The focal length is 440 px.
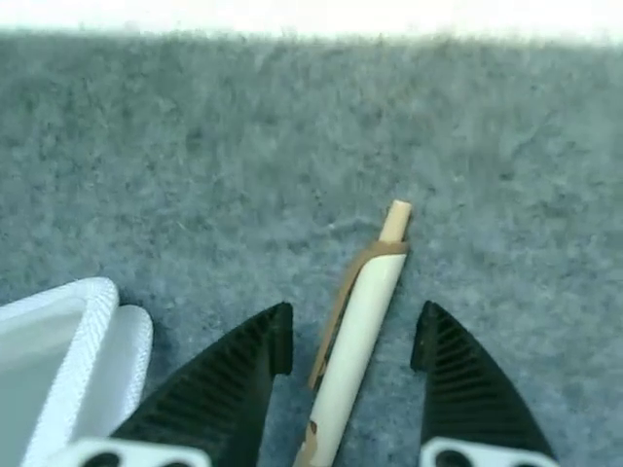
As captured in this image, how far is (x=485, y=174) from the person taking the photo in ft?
0.381

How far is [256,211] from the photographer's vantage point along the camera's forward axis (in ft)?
0.437

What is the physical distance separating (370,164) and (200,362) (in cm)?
6.8

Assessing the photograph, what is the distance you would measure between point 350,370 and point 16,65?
0.155m

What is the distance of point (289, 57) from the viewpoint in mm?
129

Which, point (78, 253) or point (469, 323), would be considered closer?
point (469, 323)

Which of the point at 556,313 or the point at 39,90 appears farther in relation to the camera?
the point at 39,90

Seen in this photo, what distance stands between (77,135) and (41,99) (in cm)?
2.0

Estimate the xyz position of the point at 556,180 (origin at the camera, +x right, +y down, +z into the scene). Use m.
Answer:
(0.059, -0.014, 0.112)

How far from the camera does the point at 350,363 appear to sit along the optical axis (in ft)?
0.396

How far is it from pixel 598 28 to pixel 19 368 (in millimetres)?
209

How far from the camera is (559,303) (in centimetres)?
11.3

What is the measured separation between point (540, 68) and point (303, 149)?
6.6 centimetres

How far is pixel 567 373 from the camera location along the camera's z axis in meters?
0.113

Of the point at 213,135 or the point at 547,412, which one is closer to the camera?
the point at 547,412

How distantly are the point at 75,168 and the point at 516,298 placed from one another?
144mm

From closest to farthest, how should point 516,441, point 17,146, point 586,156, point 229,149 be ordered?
point 516,441 < point 586,156 < point 229,149 < point 17,146

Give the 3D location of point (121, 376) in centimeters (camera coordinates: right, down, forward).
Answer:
(-5.7, 4.0, 12.5)

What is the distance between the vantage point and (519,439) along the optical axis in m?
0.079

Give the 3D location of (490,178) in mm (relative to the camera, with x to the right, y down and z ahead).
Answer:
(44, -15, 116)

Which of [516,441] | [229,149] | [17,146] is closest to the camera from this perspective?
[516,441]

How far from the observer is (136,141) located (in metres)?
0.143

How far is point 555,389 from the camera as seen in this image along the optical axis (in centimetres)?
11.4
